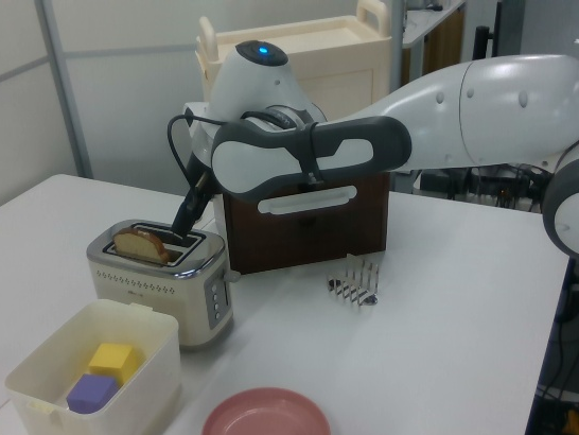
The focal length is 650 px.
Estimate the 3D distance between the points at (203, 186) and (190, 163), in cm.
3.8
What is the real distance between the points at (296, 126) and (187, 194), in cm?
25.6
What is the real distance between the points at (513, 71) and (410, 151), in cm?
12.2
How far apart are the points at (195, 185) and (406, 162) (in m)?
0.368
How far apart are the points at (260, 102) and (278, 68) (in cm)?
4.9
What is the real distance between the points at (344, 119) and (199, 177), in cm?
30.3
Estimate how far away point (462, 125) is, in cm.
65.0
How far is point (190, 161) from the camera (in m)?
0.963
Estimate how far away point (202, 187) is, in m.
0.964
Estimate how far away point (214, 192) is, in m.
0.972
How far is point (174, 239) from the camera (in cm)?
103.4
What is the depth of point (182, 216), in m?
0.974
